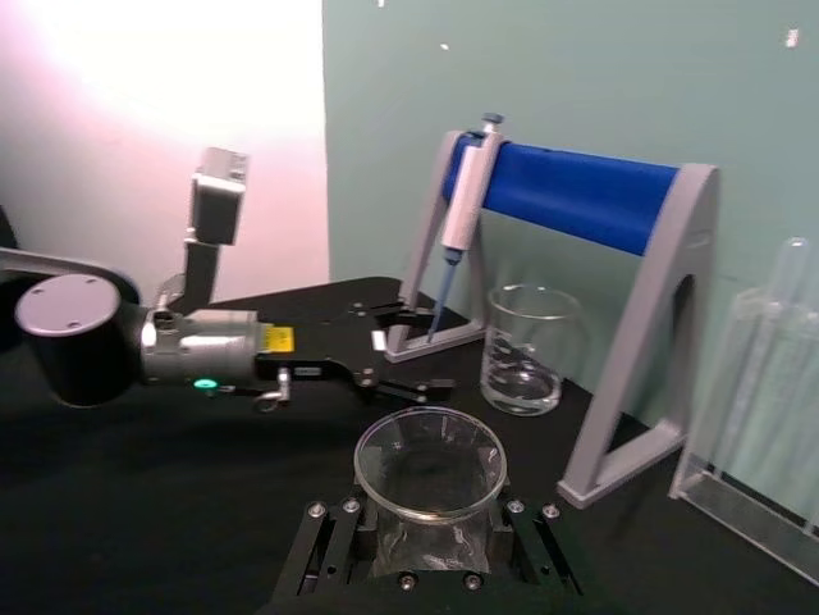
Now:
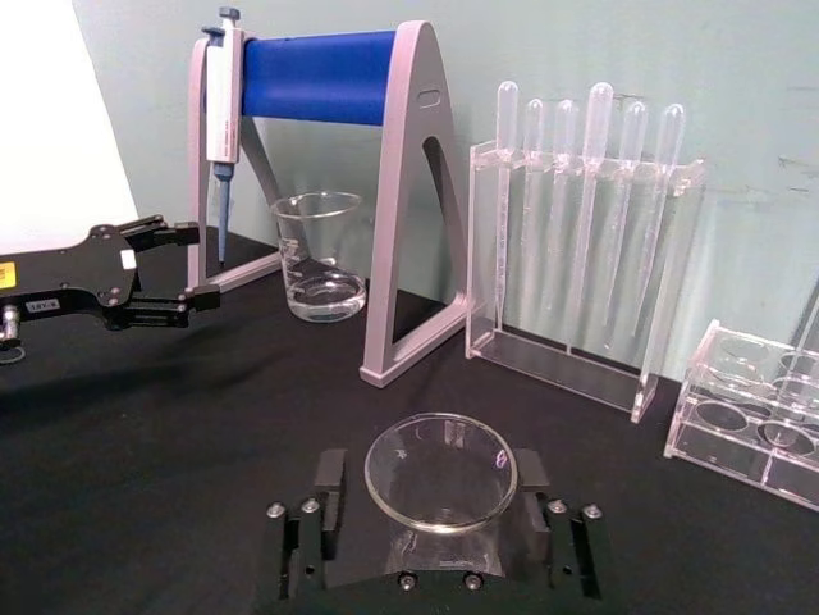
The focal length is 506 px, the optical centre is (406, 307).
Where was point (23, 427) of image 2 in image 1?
[251, 459]
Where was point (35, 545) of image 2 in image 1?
[266, 588]
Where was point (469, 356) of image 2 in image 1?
[673, 496]
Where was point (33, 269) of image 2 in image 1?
[306, 338]
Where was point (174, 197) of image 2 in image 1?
[371, 248]
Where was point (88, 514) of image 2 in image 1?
hidden
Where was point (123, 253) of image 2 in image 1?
[374, 333]
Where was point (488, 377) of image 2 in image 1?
[698, 529]
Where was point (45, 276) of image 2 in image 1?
[314, 346]
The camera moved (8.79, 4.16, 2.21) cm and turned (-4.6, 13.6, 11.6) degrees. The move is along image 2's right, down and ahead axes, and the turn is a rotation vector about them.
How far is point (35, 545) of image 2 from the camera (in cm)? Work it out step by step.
Match in image 1: (266, 588)
Lens distortion: small
Without the rotation = (266, 588) rotated by (4.6, -13.6, -11.6) degrees = (196, 593)
Disparity in x = 196 - 35 = 161 px
Pixels from centre = 196 - 406 = -210 px
Depth = (focal length * move right - pixels from centre * move ahead) / disparity = (506 * 8.79 - (-210) * 2.21) / 161 = (4447.74 - (-464.1)) / 161 = 4911.84 / 161 = 30.5 cm
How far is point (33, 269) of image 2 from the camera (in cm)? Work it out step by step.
Match in image 1: (306, 338)
Lens distortion: small
Without the rotation = (306, 338) rotated by (4.6, -13.6, -11.6) degrees = (179, 332)
Disparity in x = 179 - 33 = 146 px
Pixels from centre = 179 - 406 = -227 px
Depth = (focal length * move right - pixels from centre * move ahead) / disparity = (506 * 8.79 - (-227) * 2.21) / 146 = (4447.74 - (-501.67)) / 146 = 4949.41 / 146 = 33.9 cm
